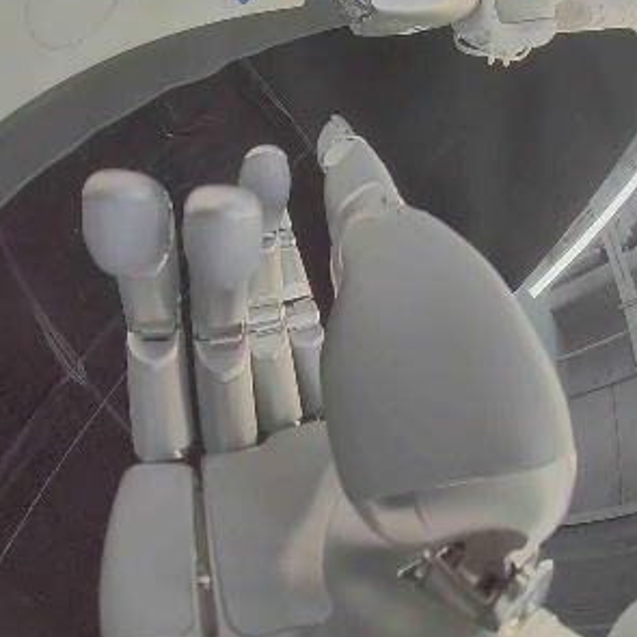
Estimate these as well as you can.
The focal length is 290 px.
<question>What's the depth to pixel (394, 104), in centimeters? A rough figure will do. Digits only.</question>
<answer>71</answer>
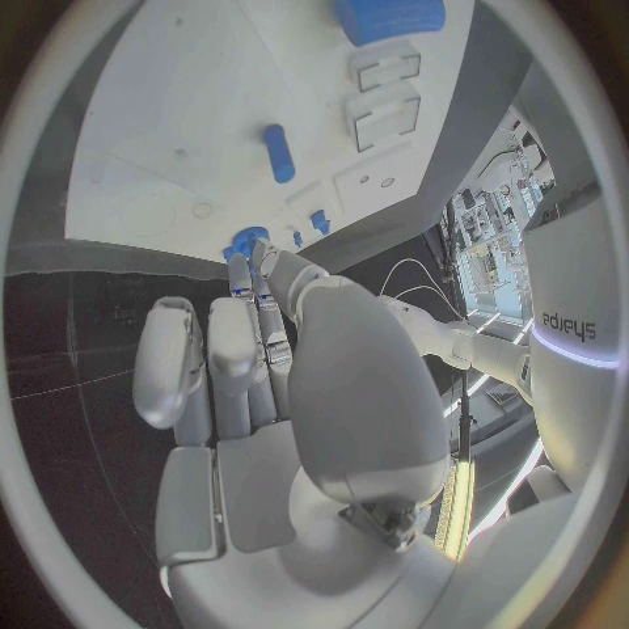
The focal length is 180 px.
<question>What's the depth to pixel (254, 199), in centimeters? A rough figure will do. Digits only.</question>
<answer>20</answer>
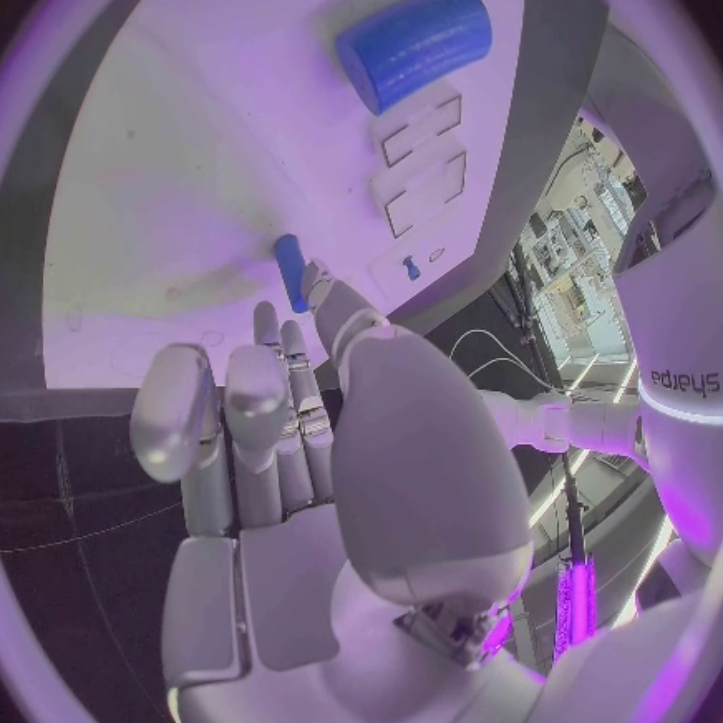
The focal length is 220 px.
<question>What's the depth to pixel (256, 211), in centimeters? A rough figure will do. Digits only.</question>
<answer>11</answer>
